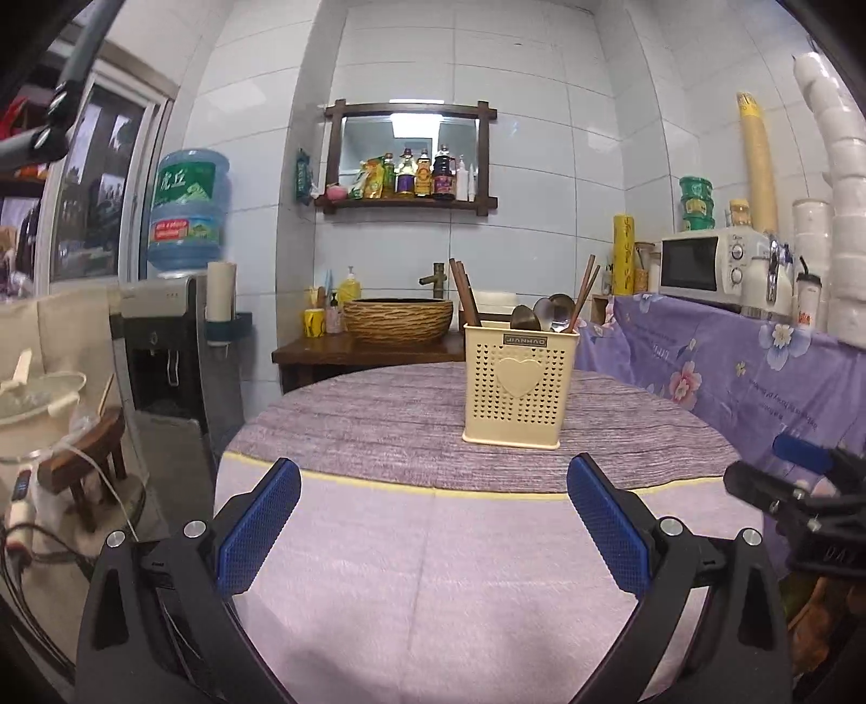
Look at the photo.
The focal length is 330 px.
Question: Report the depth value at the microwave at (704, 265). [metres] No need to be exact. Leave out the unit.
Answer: 0.79

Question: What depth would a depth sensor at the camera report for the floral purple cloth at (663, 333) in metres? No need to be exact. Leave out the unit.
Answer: 0.93

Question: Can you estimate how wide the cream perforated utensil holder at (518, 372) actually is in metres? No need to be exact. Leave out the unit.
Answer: 0.13

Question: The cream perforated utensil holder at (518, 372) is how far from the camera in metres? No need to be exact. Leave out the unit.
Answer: 0.40

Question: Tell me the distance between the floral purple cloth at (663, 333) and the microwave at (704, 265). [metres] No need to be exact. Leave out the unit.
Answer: 0.29

